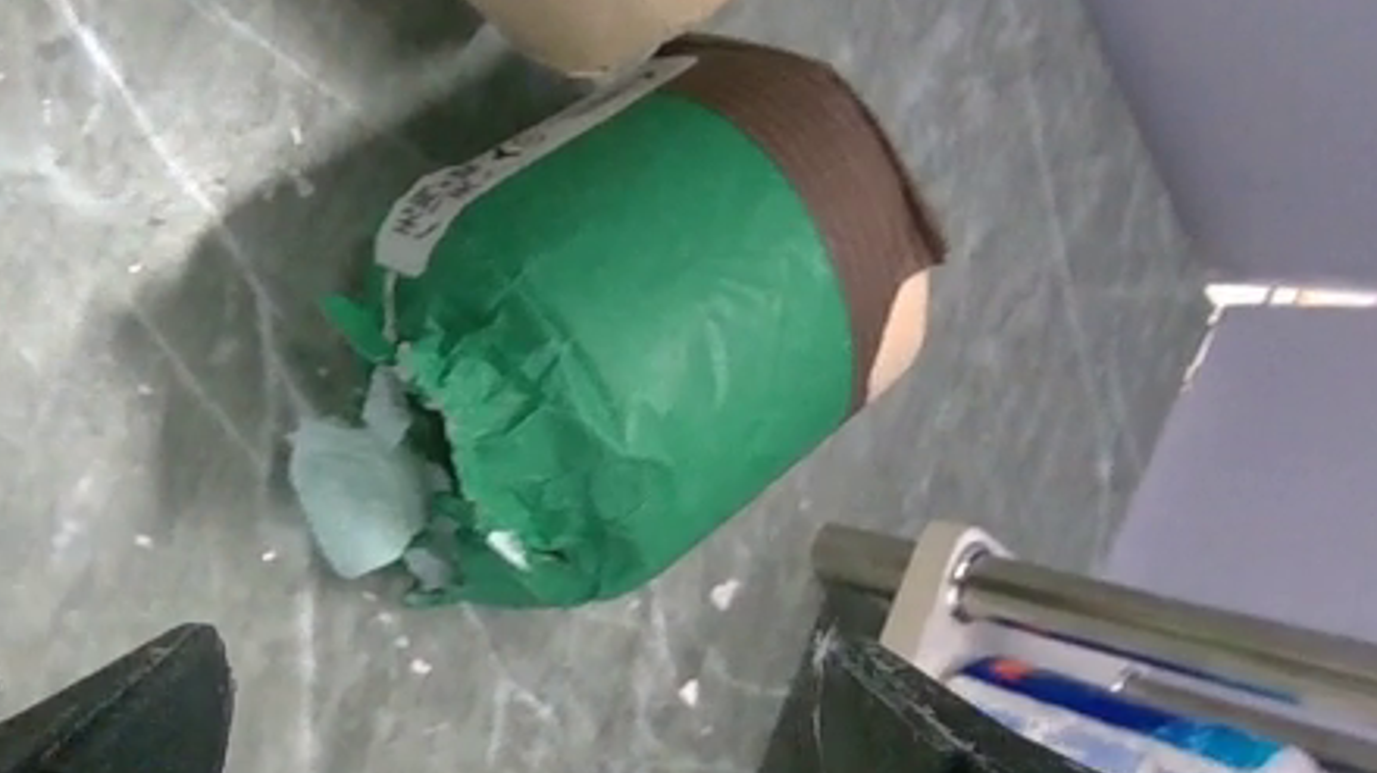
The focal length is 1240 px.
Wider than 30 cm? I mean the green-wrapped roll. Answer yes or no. No.
